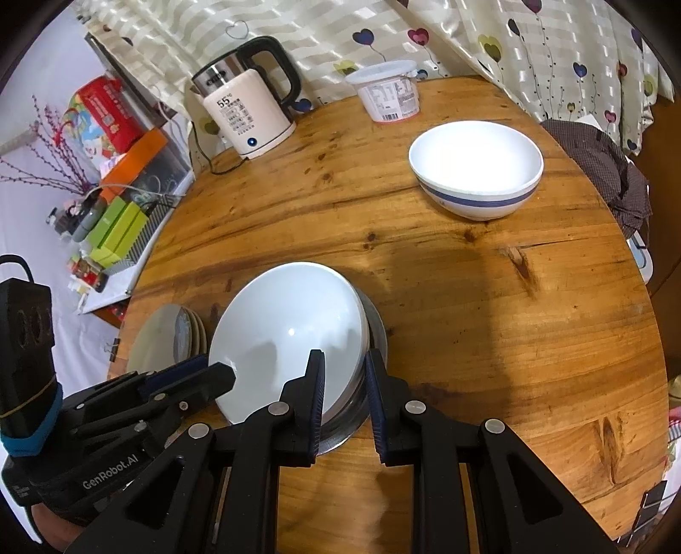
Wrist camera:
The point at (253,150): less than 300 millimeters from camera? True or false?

false

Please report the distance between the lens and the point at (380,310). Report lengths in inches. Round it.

8 inches

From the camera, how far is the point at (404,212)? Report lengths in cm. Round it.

24 centimeters

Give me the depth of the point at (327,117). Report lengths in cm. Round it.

46 centimeters

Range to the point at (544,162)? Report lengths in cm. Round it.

20 centimeters

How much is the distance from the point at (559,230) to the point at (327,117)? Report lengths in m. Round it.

0.48 meters

